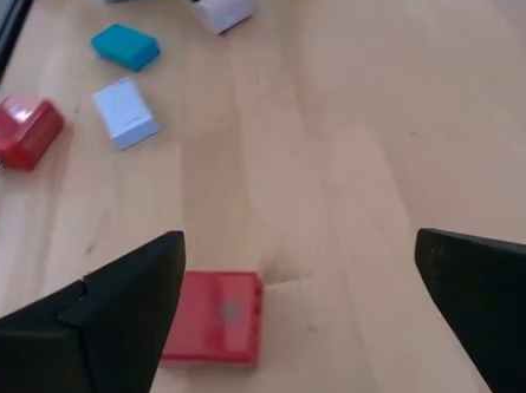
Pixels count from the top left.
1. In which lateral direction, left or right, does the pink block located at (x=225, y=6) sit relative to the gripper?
left
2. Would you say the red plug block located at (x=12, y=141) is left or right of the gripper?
left
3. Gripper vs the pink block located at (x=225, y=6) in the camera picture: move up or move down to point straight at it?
up
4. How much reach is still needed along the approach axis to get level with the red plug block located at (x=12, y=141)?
0.184 m
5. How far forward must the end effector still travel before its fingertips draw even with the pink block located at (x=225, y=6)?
0.294 m
